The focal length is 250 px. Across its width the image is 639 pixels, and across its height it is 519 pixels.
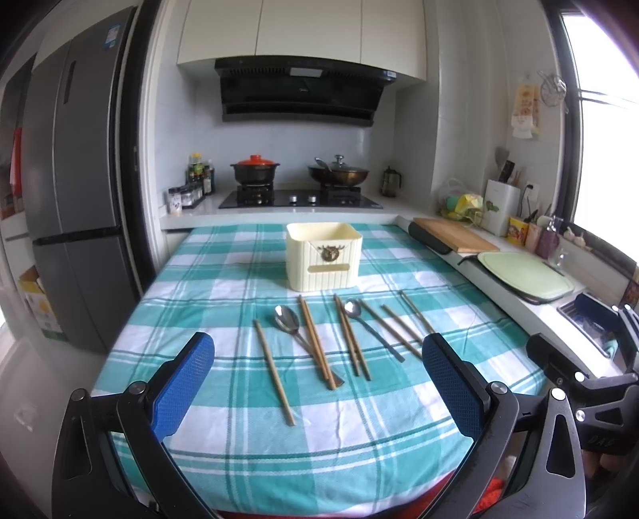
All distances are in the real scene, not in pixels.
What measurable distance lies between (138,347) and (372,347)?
1.412 feet

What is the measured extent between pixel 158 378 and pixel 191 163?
144.8 cm

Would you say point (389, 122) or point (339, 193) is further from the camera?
point (389, 122)

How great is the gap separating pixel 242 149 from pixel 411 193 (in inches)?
40.54

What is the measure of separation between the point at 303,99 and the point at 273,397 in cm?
135.4

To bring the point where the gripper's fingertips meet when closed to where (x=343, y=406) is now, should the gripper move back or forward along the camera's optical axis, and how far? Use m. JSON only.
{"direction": "forward", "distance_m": 0.168}

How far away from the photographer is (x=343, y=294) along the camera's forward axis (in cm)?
56.5

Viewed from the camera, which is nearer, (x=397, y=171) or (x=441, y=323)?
(x=441, y=323)

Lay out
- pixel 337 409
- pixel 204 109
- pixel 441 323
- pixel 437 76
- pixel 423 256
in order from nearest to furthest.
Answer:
pixel 337 409 < pixel 441 323 < pixel 423 256 < pixel 437 76 < pixel 204 109

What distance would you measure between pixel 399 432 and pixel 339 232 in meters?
0.495

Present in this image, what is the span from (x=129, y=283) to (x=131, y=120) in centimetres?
70.5

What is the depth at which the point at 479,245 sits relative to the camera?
0.708 m

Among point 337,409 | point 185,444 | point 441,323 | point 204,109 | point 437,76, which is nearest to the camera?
point 185,444

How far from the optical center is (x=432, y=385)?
0.326 meters

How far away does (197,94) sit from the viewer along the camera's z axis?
110.2cm

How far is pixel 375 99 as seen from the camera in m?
1.161

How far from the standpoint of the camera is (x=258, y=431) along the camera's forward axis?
25.4cm

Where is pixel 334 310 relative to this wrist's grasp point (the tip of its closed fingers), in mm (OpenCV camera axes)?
(35, 60, 377)

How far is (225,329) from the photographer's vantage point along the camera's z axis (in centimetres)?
43.0

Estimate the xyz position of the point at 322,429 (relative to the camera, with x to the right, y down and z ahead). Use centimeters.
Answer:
(0.6, 21.1, 26.4)

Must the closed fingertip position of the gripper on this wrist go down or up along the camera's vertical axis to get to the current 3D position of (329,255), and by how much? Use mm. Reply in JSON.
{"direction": "up", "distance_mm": 53}

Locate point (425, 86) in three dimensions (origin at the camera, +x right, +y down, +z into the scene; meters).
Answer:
(0.584, -0.961, 0.981)

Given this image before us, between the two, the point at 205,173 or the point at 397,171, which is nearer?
the point at 205,173

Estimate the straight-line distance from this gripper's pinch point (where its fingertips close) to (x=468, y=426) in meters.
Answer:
0.091

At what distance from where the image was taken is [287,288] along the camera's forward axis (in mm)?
573

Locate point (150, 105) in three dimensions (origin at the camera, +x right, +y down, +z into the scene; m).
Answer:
(-0.623, -0.595, 0.618)

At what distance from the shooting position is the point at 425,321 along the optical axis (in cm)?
47.4
